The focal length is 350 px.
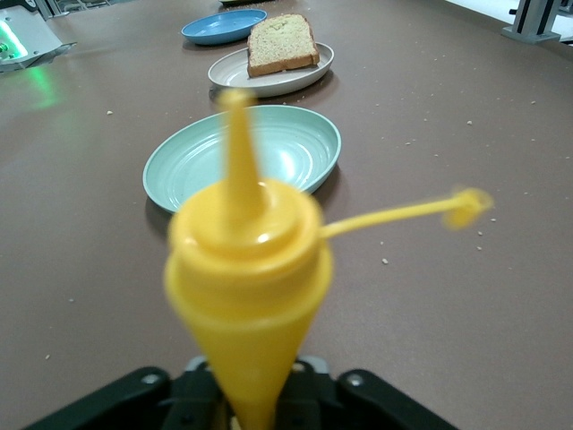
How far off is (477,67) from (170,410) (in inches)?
21.88

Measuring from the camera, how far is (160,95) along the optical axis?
1.856 feet

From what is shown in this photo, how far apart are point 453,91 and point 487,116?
7.4cm

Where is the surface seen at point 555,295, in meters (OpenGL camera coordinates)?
(0.168, -0.050, -0.216)

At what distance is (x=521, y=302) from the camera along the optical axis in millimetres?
216

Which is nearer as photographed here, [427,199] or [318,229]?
[318,229]

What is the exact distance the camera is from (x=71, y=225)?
0.34 meters

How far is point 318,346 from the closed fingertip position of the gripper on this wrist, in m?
0.06

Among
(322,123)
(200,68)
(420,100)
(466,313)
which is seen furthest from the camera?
(200,68)

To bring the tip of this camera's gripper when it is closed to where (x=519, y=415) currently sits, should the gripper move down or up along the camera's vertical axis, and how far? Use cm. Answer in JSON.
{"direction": "down", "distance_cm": 4.0}

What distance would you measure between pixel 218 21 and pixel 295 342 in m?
0.91

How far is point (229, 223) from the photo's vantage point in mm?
86

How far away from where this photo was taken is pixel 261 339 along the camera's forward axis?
0.295ft

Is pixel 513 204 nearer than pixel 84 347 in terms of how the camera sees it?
No

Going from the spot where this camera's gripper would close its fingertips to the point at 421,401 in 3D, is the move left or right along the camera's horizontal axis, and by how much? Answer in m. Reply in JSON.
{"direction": "right", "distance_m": 0.081}

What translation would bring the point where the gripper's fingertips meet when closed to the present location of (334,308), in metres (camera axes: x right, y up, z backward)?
(0.041, -0.002, -0.068)

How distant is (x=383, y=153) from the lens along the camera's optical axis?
1.173 ft

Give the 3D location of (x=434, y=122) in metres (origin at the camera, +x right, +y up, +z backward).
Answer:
(0.165, 0.106, -0.389)

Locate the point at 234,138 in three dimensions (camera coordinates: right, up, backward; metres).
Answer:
(-0.012, 0.018, -0.079)

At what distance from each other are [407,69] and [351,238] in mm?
356

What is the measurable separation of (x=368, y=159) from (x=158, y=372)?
0.29m

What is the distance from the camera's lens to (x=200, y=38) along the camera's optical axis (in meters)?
0.73

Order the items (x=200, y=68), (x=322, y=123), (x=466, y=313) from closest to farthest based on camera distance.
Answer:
(x=466, y=313) → (x=322, y=123) → (x=200, y=68)

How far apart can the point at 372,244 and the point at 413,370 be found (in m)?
0.10

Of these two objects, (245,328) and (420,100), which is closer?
(245,328)

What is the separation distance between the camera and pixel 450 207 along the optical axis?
0.28 metres

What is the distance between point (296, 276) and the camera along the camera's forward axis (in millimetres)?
86
